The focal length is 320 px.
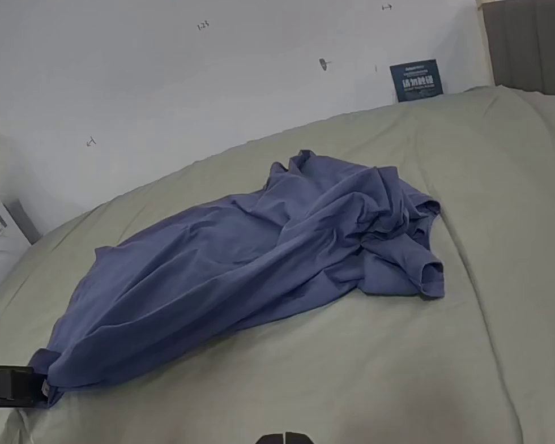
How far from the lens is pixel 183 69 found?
1101mm

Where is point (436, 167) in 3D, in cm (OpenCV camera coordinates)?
(24.5, -9.6, 46.6)

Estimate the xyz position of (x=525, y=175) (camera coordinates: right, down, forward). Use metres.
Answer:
(0.349, -0.089, 0.373)

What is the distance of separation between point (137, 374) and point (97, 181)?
4.213 feet

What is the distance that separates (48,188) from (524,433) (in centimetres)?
182.0

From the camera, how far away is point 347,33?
1010 millimetres

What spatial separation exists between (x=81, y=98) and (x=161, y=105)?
1.232 feet

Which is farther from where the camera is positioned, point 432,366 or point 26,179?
point 26,179

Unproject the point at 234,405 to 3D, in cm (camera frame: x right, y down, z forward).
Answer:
(-3.7, 14.9, 23.1)

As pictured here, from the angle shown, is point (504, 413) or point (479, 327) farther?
point (479, 327)

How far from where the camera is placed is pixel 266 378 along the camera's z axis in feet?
0.808

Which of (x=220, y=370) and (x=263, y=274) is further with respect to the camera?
(x=263, y=274)

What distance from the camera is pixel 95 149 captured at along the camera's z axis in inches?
49.75

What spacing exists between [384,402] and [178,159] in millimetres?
1241

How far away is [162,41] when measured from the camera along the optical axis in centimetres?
105.2

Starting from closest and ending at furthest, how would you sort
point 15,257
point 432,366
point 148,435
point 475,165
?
point 432,366 → point 148,435 → point 475,165 → point 15,257

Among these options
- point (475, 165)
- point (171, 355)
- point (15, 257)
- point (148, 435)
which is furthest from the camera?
point (15, 257)

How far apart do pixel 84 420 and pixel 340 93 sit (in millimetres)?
1170

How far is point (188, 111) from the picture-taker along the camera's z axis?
46.36 inches

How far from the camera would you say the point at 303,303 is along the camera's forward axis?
301mm

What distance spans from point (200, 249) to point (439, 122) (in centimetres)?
57.4

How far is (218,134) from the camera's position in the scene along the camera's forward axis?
1215mm

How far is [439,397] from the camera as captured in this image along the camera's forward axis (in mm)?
180
